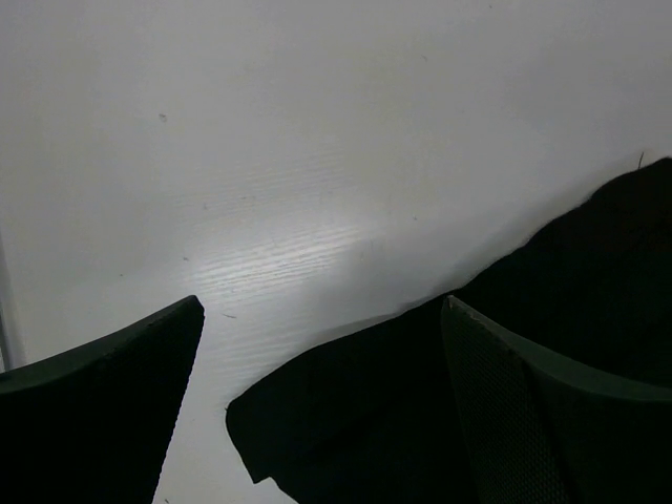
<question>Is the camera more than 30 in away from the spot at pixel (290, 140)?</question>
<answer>No</answer>
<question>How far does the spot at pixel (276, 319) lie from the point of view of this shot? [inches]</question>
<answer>The camera is 12.9 in from the spot at pixel (276, 319).</answer>
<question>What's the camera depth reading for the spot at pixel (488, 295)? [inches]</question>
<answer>Depth: 12.2 in.</answer>
